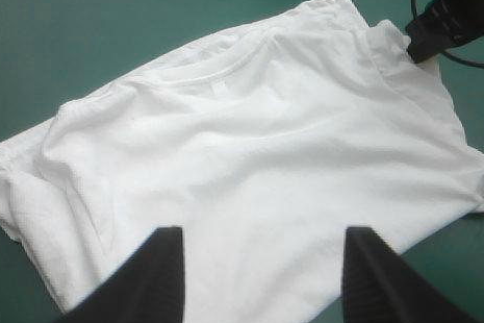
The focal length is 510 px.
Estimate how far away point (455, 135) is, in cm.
55.7
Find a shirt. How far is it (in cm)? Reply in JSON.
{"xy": [247, 154], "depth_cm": 50.2}
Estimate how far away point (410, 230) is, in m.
0.50
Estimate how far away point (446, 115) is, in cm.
57.0
